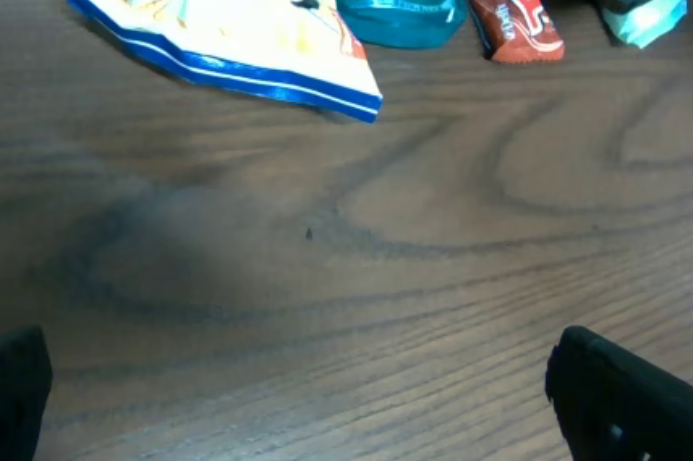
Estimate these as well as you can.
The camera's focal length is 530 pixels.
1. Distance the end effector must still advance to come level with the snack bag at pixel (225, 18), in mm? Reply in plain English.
The snack bag at pixel (225, 18) is 133 millimeters ahead.
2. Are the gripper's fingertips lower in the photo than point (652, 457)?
No.
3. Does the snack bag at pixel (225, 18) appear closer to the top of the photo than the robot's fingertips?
Yes.
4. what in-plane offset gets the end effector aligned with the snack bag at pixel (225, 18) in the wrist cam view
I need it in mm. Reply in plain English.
Adjust 26 millimeters left and 36 millimeters up.
